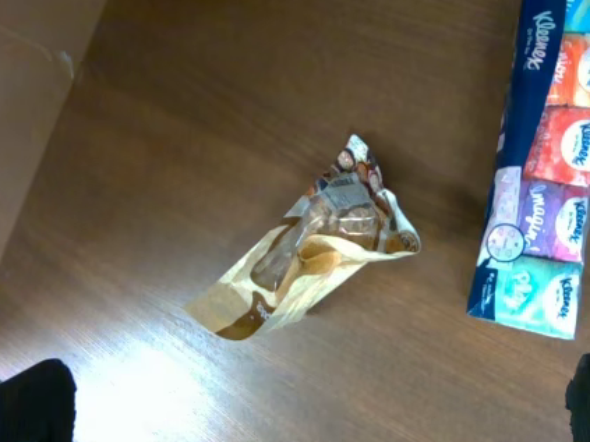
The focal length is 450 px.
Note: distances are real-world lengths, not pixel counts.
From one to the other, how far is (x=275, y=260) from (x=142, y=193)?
0.647ft

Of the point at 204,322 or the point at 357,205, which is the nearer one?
the point at 357,205

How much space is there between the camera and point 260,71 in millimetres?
474

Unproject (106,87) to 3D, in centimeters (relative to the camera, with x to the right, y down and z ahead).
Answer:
(-22.0, -15.8, 55.9)

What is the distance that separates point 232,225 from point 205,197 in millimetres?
45

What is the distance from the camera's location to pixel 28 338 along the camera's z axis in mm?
572

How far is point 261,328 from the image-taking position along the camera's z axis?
377 mm

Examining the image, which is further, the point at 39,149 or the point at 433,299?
the point at 39,149

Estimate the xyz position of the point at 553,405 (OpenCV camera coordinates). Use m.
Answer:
(0.204, 0.146, 0.335)

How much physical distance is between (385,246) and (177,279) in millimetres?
242

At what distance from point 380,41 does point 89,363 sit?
0.465 m

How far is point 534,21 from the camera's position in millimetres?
312

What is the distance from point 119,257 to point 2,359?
0.215 m

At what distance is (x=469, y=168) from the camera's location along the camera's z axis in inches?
14.90

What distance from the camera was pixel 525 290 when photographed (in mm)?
297

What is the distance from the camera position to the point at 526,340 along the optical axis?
34.7cm

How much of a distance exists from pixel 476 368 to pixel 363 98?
0.858 ft

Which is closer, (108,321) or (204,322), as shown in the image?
(204,322)

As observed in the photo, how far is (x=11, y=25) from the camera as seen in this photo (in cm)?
50.5

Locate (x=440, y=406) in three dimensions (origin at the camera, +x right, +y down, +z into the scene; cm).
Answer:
(12.3, 15.7, 37.1)

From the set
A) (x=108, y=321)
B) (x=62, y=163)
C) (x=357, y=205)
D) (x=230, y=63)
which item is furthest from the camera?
(x=62, y=163)

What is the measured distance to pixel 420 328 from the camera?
383mm

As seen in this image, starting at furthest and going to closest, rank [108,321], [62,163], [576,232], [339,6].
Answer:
1. [62,163]
2. [108,321]
3. [339,6]
4. [576,232]
